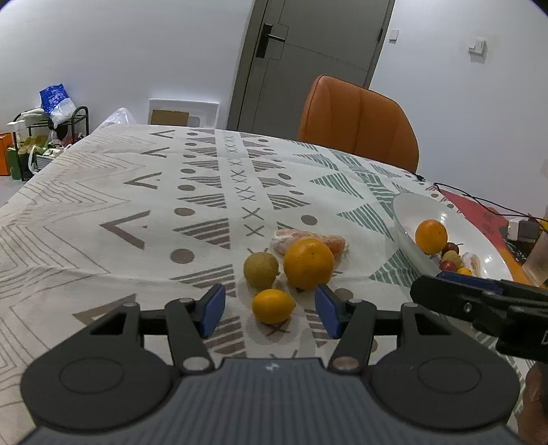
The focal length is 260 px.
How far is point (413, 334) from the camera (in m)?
0.067
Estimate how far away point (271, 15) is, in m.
1.145
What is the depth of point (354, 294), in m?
0.200
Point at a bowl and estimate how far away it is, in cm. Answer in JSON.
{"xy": [411, 207], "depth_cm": 30.5}
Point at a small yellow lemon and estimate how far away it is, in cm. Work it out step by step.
Pixel: (273, 306)
Endpoints: (254, 296), (289, 316)
Size in pixels = sqrt((289 - 254)^2 + (316 - 296)^2) = 40 px
Real size: about 2.6 cm
Depth = focal length * real size / size in pixels = 260 * 2.6 / 40 = 16.9 cm
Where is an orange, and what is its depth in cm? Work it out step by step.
Pixel: (309, 262)
Endpoints: (283, 263), (334, 263)
Size in pixels = 334 - 283 = 51 px
Real size: about 3.8 cm
Depth = focal length * real size / size in pixels = 260 * 3.8 / 51 = 19.4 cm
